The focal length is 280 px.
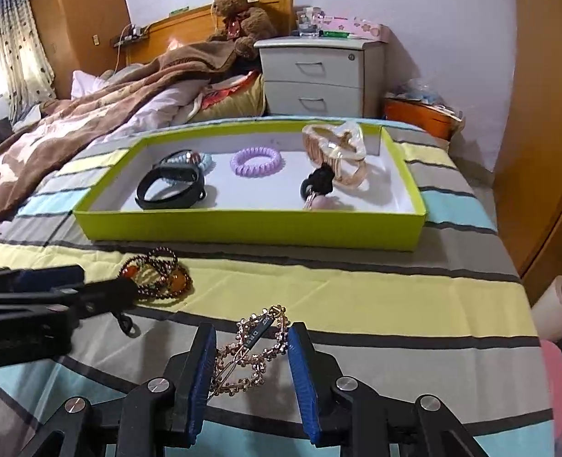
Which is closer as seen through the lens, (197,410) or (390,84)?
(197,410)

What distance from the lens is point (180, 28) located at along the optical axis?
1.392m

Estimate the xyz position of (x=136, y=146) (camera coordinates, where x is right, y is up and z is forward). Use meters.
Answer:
(-0.164, 0.100, 0.289)

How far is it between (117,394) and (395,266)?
0.189 metres

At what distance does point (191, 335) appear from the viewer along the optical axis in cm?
14.7

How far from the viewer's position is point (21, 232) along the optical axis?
0.245m

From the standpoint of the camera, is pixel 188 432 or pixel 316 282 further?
pixel 316 282

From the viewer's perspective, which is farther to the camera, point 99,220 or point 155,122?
point 155,122

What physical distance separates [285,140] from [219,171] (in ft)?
0.259

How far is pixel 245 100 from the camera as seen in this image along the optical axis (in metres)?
0.979

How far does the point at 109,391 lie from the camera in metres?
0.117

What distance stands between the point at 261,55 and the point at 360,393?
43.37 inches

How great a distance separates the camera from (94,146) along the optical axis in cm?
42.2

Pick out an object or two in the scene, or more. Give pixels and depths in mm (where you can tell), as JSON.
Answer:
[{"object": "gold rhinestone hair clip", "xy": [251, 352]}, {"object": "brown blanket", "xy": [91, 137], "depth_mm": 642}, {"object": "white nightstand", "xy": [320, 73], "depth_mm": 868}]

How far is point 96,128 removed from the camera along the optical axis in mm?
721

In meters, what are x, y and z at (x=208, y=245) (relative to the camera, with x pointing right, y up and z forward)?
(-0.052, -0.012, 0.200)

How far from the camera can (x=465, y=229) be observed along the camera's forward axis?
199mm

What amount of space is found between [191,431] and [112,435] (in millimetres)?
24
